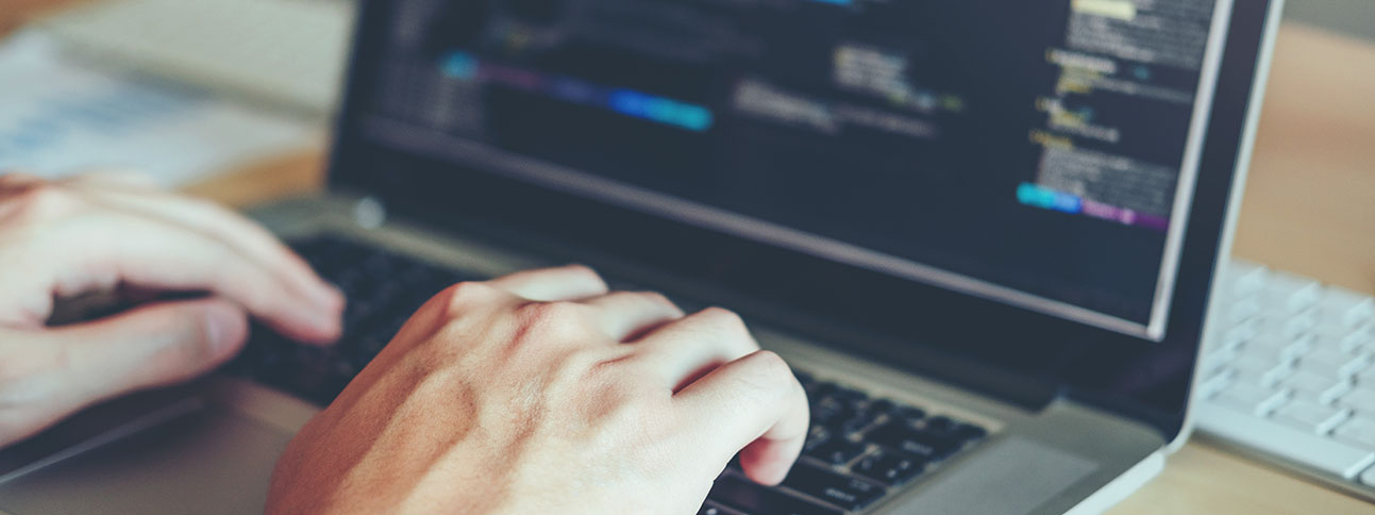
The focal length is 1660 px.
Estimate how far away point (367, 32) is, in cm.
60.9
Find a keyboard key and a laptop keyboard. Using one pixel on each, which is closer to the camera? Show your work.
Keyboard key: at (915, 441), depth ≈ 46.2 cm
Laptop keyboard: at (362, 317), depth ≈ 52.8 cm
Compare the depths: 46.2 < 52.8
Closer to the camera: keyboard key
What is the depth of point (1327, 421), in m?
0.48
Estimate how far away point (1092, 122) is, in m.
0.48
